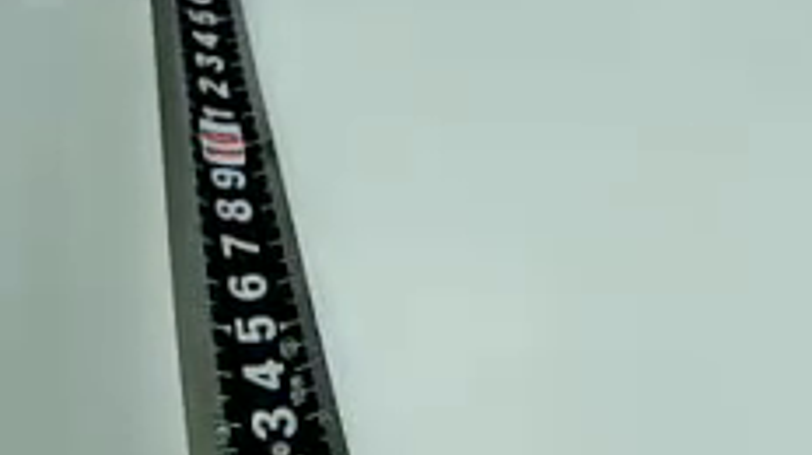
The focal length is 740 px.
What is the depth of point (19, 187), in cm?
17.4
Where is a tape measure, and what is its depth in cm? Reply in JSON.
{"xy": [257, 386], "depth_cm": 13.9}
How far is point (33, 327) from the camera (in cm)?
14.8
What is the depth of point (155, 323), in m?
0.151
